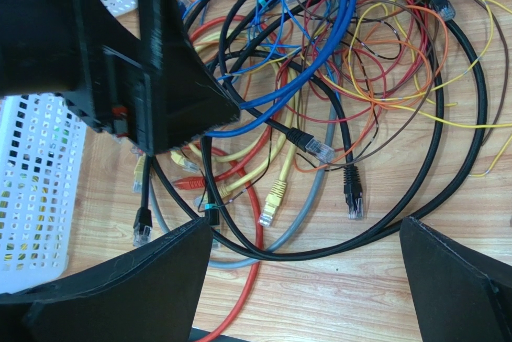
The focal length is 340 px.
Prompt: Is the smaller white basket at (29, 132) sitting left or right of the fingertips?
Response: Left.

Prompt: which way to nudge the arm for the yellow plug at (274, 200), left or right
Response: Left.

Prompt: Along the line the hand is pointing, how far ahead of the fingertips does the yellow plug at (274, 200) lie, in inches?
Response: Approximately 4.0 inches.

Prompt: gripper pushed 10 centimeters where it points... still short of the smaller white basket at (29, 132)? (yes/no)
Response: Yes.

